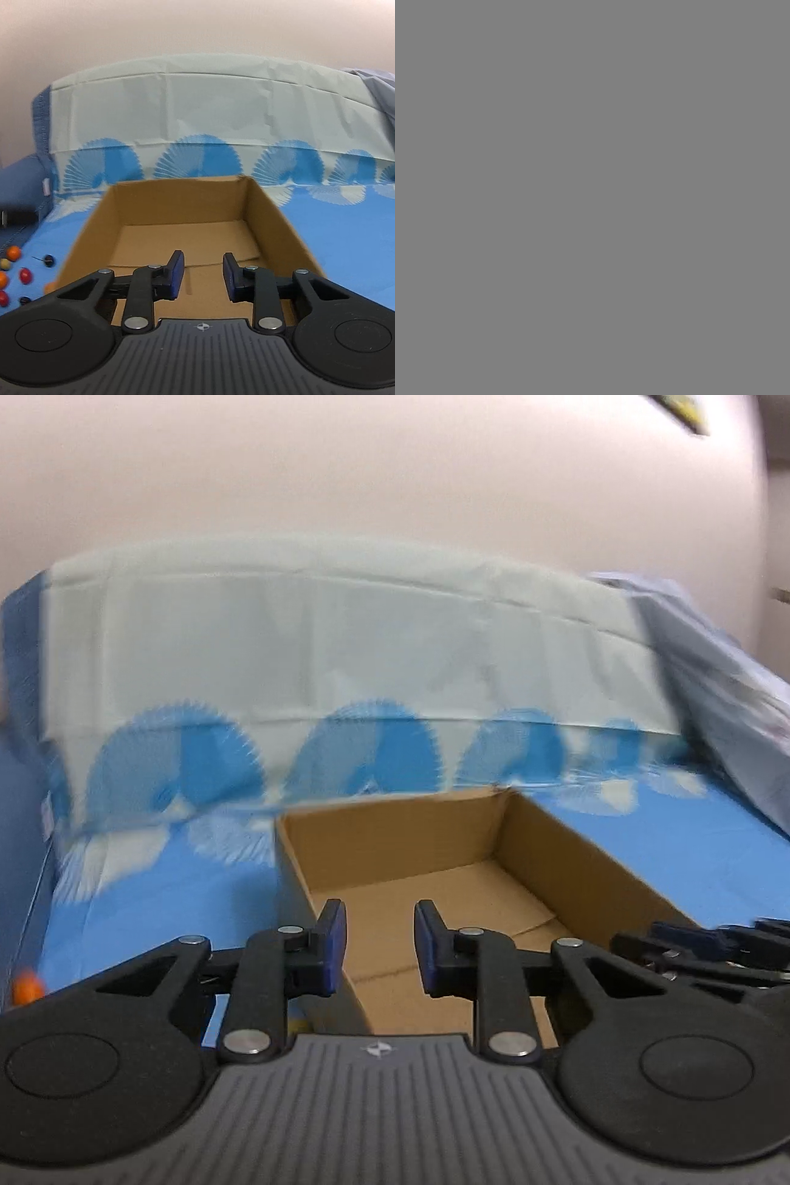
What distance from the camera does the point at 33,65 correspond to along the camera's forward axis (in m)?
0.652

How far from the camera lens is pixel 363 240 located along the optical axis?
0.422 m

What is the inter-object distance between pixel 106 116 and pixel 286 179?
604mm

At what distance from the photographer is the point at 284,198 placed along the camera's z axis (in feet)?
2.051

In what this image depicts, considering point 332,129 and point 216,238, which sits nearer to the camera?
point 216,238

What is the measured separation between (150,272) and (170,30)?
0.867 metres

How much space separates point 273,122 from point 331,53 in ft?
1.674

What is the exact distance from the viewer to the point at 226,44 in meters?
0.697

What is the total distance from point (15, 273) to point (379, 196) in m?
1.084

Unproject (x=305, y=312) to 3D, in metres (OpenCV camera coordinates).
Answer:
(0.037, 0.039, 0.064)

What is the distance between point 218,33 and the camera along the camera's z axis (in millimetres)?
678

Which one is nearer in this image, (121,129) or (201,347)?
(201,347)

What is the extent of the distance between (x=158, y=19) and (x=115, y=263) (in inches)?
32.41

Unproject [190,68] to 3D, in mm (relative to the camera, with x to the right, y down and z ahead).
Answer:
(-25, -392, 607)

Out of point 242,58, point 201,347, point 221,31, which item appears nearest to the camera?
point 201,347

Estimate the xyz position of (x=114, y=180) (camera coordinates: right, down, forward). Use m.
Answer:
(-0.258, -0.055, 0.670)

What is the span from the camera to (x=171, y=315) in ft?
0.938

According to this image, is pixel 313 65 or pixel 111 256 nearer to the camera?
pixel 111 256

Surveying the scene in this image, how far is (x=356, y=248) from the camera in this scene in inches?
15.73

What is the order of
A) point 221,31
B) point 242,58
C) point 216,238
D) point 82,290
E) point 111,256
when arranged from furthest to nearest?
point 221,31
point 242,58
point 216,238
point 111,256
point 82,290

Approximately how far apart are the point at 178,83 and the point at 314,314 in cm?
68.0

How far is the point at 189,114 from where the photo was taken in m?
0.638

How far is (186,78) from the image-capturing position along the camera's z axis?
0.613 meters
